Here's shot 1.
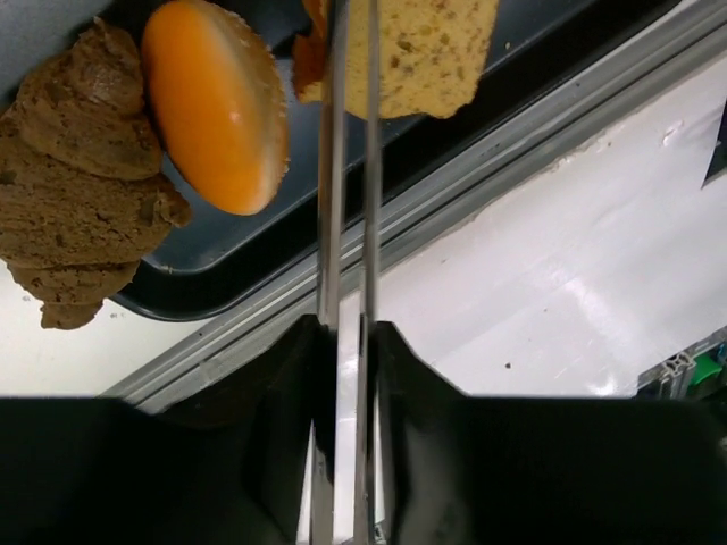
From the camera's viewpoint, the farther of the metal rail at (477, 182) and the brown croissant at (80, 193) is the metal rail.
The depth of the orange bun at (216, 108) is 15.0 cm.
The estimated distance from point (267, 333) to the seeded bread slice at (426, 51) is 20.7 cm.
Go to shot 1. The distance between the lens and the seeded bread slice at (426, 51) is 18.8 cm.
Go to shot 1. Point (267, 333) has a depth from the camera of 31.4 cm.
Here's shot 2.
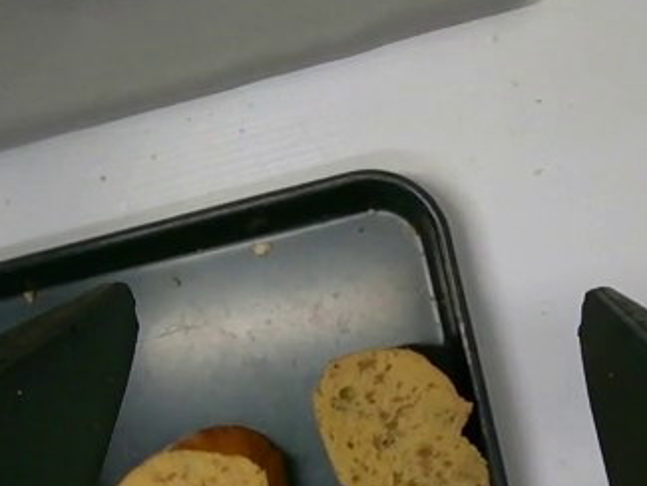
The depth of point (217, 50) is 39.2 cm.
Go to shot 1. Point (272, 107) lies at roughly 16.6 cm from the camera.
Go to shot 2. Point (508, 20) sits 36.3 cm from the camera.
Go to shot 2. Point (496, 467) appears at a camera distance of 33.0 cm.
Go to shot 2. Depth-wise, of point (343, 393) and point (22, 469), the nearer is point (22, 469).
